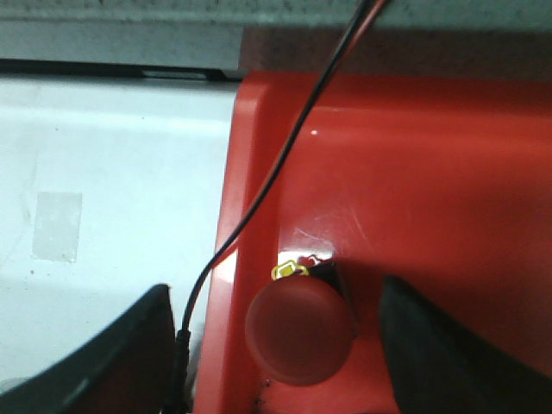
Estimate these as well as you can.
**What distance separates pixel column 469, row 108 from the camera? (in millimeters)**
~209 mm

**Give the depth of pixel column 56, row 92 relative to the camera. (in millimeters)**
~268 mm

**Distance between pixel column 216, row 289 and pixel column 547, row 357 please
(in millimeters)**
~157 mm

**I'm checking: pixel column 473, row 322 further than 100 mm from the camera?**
yes

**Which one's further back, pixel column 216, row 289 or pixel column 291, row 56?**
pixel column 216, row 289

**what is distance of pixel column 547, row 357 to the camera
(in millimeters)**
~198 mm

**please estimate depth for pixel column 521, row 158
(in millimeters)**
~208 mm

